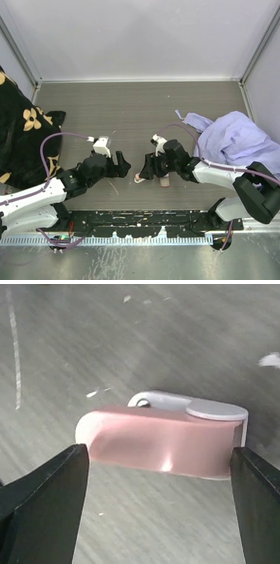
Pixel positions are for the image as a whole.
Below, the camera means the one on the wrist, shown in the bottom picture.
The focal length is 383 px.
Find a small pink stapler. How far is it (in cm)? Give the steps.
Pixel: (164, 439)
Edges: (79, 419), (244, 444)
Span in pixels = √((244 − 79)² + (444 − 419)²) = 167 px
Actual span ≈ 6.7 cm
Distance from the camera = focal length × actual span / span in pixels = 383 × 6.7 / 167 = 15.4 cm
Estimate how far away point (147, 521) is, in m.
0.207
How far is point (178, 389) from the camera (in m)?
0.185
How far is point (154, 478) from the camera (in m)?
0.201
